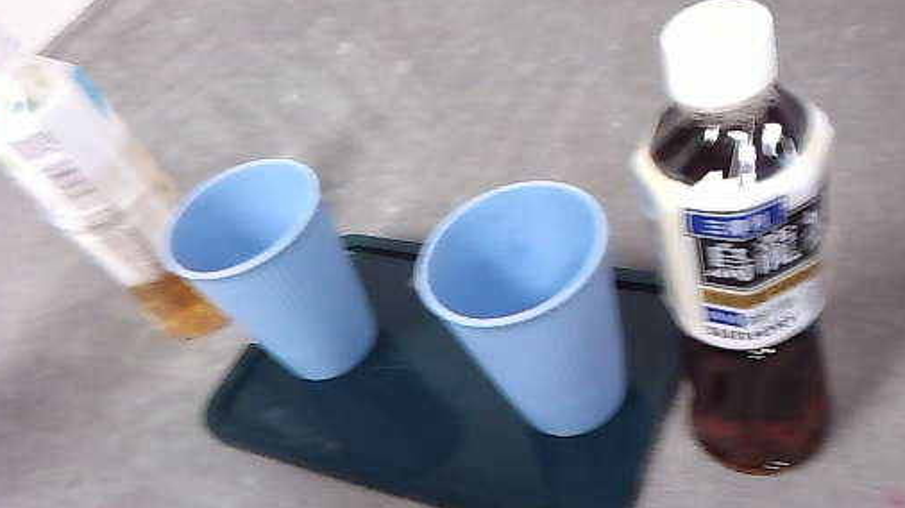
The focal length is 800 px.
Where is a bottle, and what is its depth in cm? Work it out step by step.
Position in the image: (730, 165)
Edge pixels: (658, 235), (821, 236)
Apparent size = √((821 - 658)² + (236 - 235)²) = 163 px
Physical size ≈ 5.2 cm
Distance = focal length × physical size / apparent size = 800 × 5.2 / 163 = 25.5 cm
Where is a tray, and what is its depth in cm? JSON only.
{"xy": [412, 424], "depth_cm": 41.9}
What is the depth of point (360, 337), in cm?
44.8
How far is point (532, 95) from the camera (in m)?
0.562
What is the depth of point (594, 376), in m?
0.357
